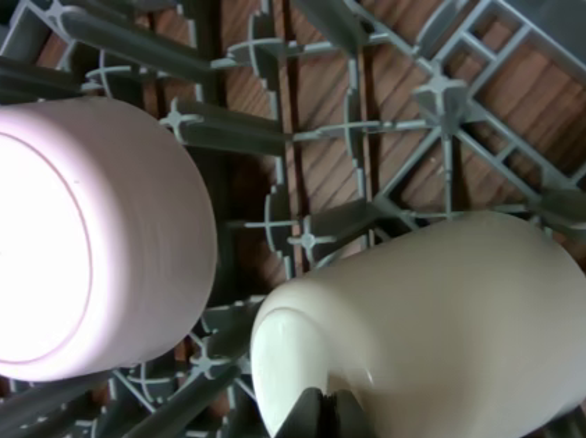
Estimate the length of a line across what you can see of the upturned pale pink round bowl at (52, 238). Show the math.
Physical size ≈ 9.8 cm
Opposite edges: (39, 101), (81, 375)
Size in the image = √((81 - 39)² + (375 - 101)²) = 277 px
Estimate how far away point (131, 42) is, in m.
0.160
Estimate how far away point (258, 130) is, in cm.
17.4
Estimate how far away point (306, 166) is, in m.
0.220
